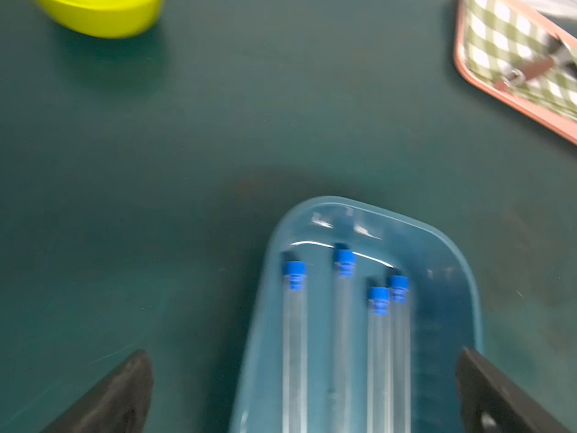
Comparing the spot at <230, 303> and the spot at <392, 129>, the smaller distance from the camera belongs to the spot at <230, 303>.
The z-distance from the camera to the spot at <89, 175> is twenty-four centimetres.
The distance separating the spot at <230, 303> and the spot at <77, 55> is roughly twenty-three centimetres.
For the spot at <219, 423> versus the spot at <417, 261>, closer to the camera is the spot at <219, 423>.
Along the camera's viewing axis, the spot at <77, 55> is twenty-six centimetres out.
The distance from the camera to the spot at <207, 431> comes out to twenty-one centimetres.
